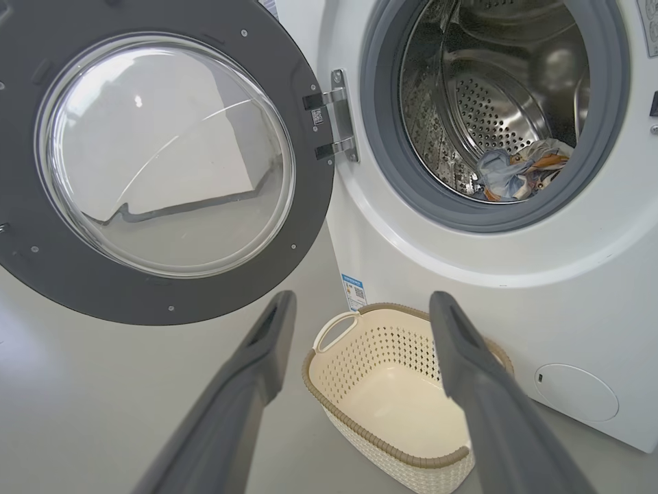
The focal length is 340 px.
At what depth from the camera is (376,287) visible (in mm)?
682

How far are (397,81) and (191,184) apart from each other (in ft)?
1.112

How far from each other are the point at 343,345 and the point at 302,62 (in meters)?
0.470

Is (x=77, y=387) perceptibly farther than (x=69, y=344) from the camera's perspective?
No

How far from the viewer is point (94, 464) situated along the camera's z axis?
1.986ft

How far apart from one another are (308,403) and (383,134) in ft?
1.632

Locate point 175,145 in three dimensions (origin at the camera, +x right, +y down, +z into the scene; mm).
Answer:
(-192, -128, 432)

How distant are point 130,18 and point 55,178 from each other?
198 millimetres

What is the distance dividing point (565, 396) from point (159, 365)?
2.732 feet

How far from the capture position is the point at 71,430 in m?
0.688

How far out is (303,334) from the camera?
0.789m

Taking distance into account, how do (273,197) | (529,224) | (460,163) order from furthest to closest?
(460,163)
(273,197)
(529,224)

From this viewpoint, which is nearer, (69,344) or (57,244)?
(57,244)

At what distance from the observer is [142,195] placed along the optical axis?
433mm

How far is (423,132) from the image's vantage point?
26.23 inches

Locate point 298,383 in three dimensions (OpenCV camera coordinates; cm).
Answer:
(-5.9, 27.4, 67.1)

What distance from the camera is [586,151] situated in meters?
0.318

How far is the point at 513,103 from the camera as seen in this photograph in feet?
2.035

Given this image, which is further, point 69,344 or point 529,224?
point 69,344

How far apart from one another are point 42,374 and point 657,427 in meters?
1.252

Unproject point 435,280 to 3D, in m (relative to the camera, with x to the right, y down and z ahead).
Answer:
(0.179, 0.058, 0.546)

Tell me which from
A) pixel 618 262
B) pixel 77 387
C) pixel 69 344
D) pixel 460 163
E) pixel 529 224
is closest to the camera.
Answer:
pixel 618 262

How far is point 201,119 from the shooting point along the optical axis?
1.427 feet
